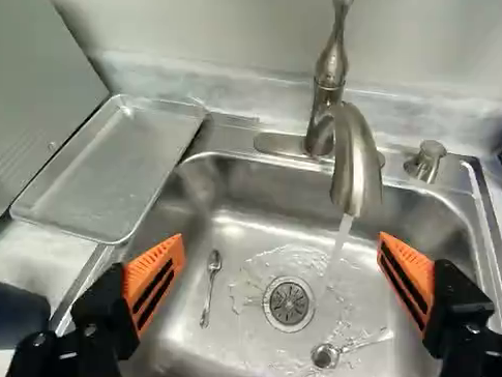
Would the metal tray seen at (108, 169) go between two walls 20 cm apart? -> no
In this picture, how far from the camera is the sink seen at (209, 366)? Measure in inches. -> 18.7
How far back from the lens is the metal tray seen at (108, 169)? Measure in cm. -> 47.0
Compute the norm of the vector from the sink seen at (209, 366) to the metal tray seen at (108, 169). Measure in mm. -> 427
